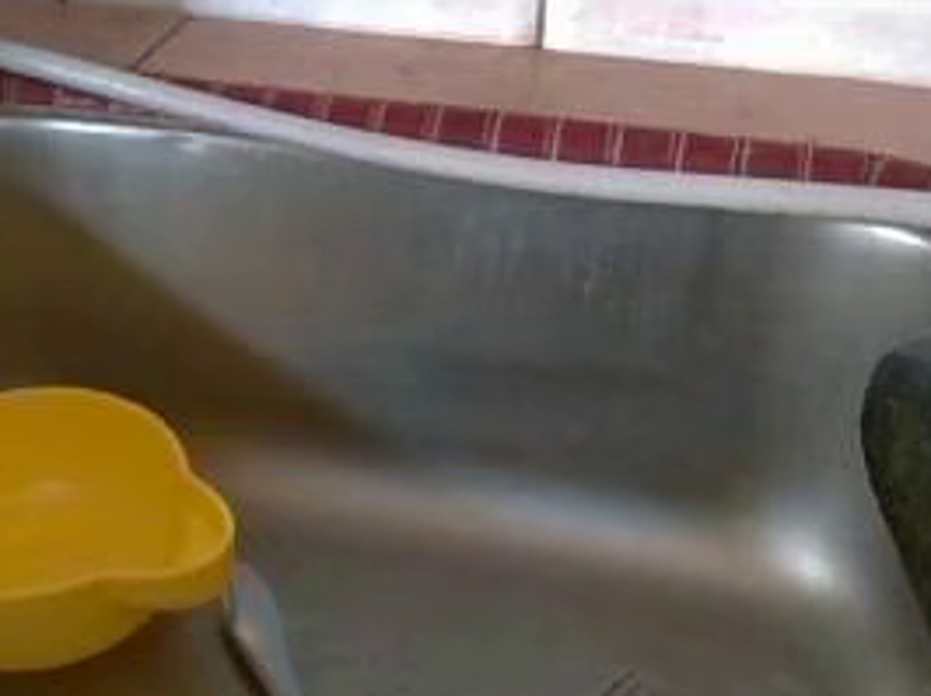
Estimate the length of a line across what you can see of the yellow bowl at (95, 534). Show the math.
True size ≈ 9.1 cm
Edge pixels: (70, 664), (122, 400)
Size in pixels = √((122 - 70)² + (664 - 400)²) = 269 px
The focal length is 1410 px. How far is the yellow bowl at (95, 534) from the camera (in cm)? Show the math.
Depth = focal length · true size / size in pixels = 1410 · 9.1 / 269 = 47.7 cm
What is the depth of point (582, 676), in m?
0.45
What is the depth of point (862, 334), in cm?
41.6
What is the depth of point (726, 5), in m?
0.49
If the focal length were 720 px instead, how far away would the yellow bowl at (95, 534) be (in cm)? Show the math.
Depth = focal length · true size / size in pixels = 720 · 9.1 / 269 = 24.4 cm
